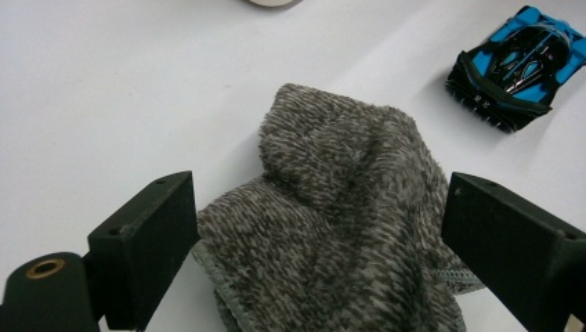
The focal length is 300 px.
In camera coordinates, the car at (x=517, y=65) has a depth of 21.2 cm.
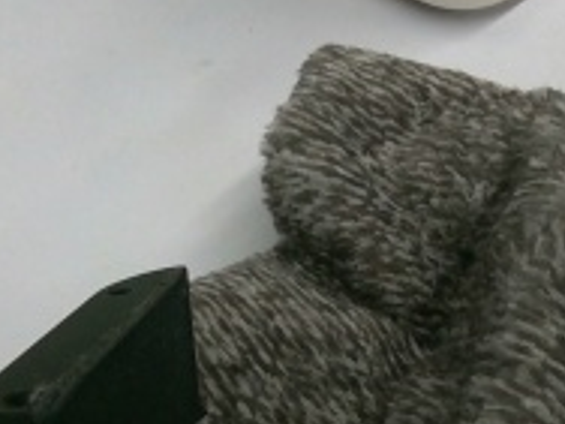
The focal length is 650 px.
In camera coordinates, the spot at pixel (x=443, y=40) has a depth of 23.7 cm.
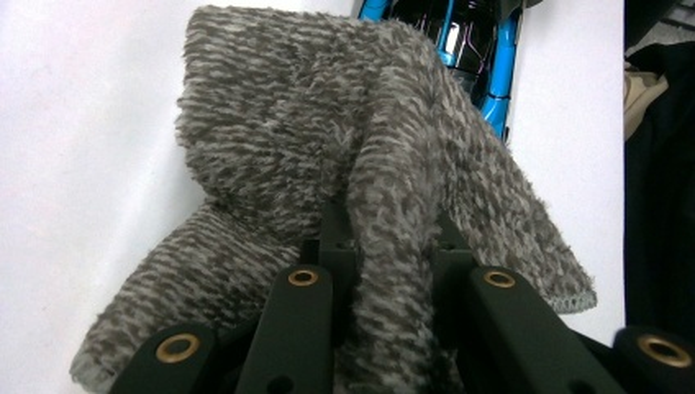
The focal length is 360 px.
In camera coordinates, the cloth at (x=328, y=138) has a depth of 9.6 cm.
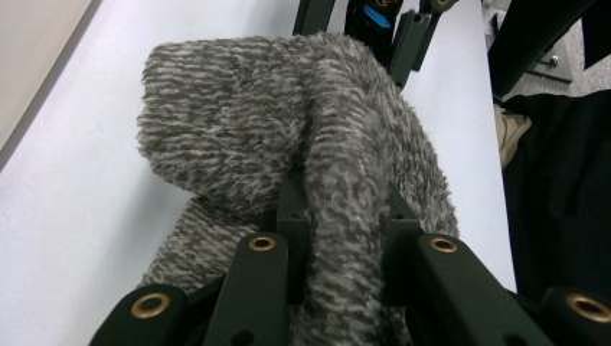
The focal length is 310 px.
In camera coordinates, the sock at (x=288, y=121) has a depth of 9.2 cm.
